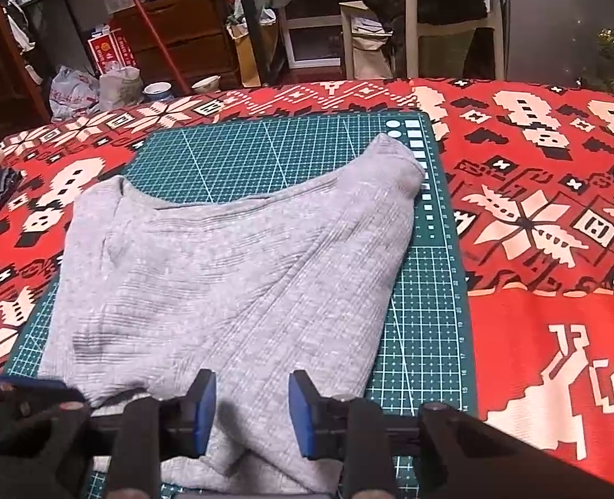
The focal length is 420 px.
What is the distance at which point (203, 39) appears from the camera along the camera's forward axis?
1.58 m

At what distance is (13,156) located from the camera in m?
0.49

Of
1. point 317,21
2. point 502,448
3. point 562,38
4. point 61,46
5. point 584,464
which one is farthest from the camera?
point 61,46

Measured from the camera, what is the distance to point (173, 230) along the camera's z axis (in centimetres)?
28.5

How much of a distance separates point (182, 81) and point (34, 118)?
940 mm

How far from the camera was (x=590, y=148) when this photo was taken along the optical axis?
1.097 feet

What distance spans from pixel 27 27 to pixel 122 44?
513 mm

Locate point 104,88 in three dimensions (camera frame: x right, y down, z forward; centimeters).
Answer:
(-92.8, -78.4, 171.1)

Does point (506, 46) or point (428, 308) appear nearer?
point (428, 308)

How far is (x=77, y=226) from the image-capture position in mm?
299

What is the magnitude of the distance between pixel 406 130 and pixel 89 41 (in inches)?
78.88

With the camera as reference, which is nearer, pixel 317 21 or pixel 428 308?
pixel 428 308

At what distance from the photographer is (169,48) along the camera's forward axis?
1.60m

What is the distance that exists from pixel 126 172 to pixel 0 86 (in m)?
2.43

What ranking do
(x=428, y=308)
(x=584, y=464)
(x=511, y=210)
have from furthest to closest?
(x=511, y=210)
(x=428, y=308)
(x=584, y=464)

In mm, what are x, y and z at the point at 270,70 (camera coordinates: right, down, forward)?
(-133, -742, 1610)

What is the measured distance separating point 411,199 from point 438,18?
0.84m

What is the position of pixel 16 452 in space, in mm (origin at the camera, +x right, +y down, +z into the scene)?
(-54, 38, 58)

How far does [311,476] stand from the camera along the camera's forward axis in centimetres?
14.7

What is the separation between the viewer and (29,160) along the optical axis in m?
0.47

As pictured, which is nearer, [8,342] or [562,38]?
[8,342]

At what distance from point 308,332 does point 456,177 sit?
190mm

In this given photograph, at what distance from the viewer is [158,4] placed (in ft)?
4.82
